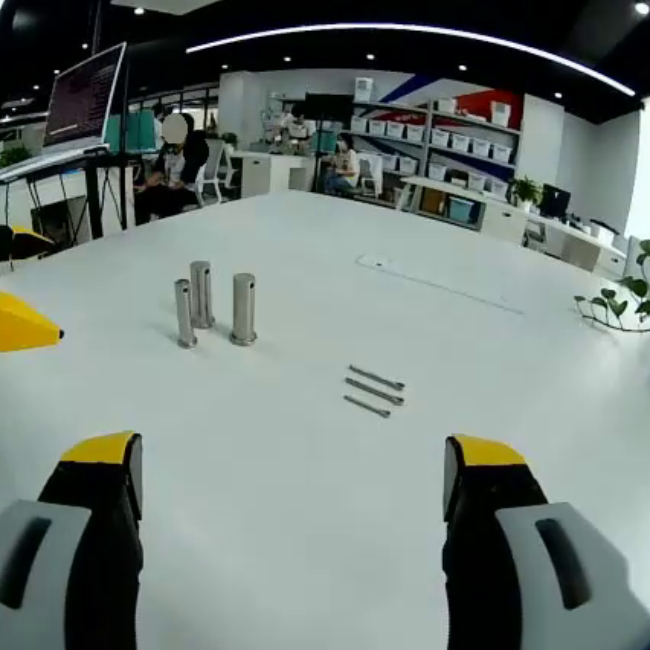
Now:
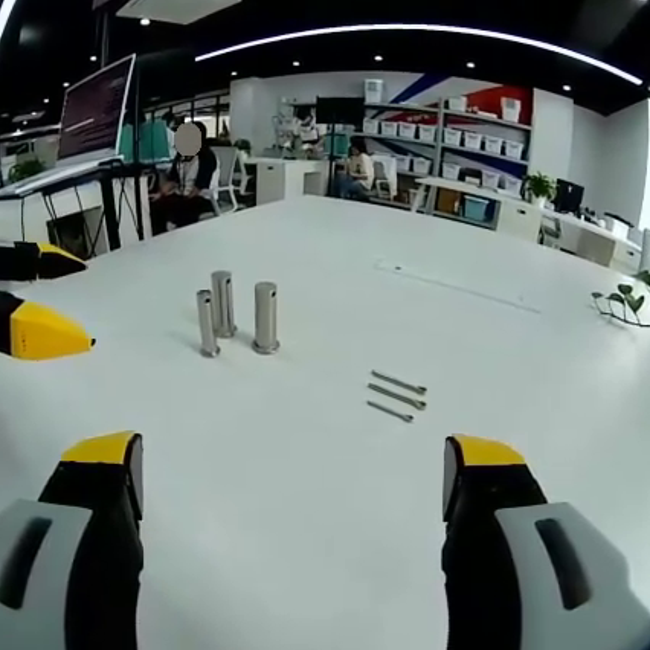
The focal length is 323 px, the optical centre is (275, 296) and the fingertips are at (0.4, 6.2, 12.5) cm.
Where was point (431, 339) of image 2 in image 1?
[411, 336]
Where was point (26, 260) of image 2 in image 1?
[1, 243]
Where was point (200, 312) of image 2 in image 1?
[178, 302]
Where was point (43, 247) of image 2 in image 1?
[17, 229]
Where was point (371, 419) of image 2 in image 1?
[349, 415]
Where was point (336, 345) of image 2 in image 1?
[315, 339]
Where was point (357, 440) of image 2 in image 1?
[335, 435]
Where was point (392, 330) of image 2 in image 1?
[372, 326]
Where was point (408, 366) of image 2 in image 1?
[387, 364]
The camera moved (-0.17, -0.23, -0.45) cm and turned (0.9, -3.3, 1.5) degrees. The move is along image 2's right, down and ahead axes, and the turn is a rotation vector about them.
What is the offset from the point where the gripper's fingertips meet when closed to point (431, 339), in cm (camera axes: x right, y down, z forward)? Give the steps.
In image 1: (411, 336)
Lens distortion: too large to triangulate
Estimated depth ≈ 32.0 cm
Right of the camera ≈ 16.9 cm
Down from the camera ≈ 4.7 cm
From the fingertips = (right, down, depth) − fingertips = (16.9, 4.7, 32.0) − (0.4, 6.2, 12.5) = (16.5, -1.5, 19.5) cm
Between the fingers? no
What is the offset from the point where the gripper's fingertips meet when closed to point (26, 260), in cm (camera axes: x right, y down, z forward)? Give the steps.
In image 1: (1, 243)
Lens distortion: too large to triangulate
Estimated depth ≈ 18.8 cm
Right of the camera ≈ -18.6 cm
Down from the camera ≈ -2.7 cm
From the fingertips = (right, down, depth) − fingertips = (-18.6, -2.7, 18.8) − (0.4, 6.2, 12.5) = (-19.0, -8.9, 6.3) cm
Between the fingers? no
